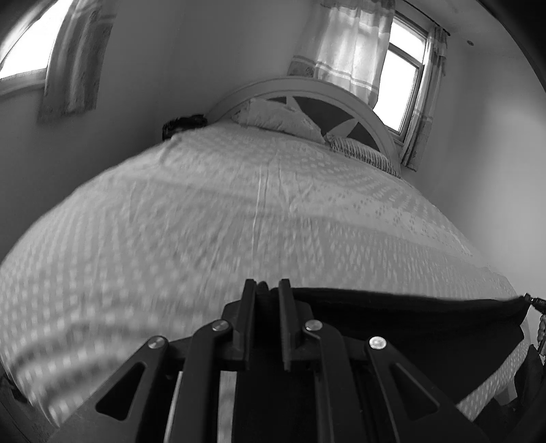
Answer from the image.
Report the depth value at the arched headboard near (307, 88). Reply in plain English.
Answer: Roughly 1.42 metres.
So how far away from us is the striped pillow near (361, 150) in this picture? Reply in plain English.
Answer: Looks like 1.43 metres.
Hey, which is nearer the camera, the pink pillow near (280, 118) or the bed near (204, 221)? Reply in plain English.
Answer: The bed is in front.
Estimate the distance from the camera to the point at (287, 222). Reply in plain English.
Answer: Estimated at 0.35 metres.
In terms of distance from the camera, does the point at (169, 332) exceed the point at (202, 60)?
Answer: no
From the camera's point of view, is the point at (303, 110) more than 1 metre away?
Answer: yes
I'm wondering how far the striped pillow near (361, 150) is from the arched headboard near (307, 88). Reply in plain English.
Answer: About 0.69 metres, straight-line.
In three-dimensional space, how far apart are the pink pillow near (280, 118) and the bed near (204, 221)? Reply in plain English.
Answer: Approximately 1.20 metres.
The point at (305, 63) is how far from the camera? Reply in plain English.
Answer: The depth is 1.30 metres.
